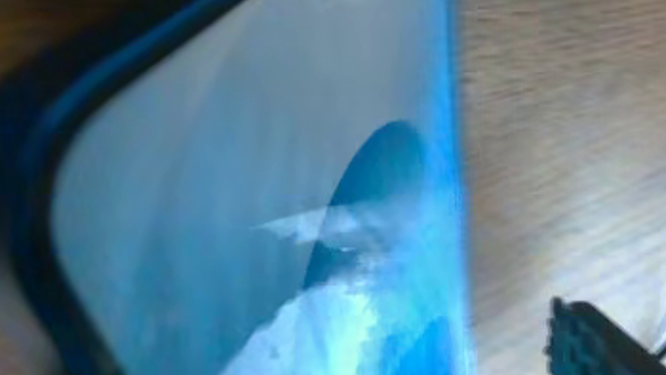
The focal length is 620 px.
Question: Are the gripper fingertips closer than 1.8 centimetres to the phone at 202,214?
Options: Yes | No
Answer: No

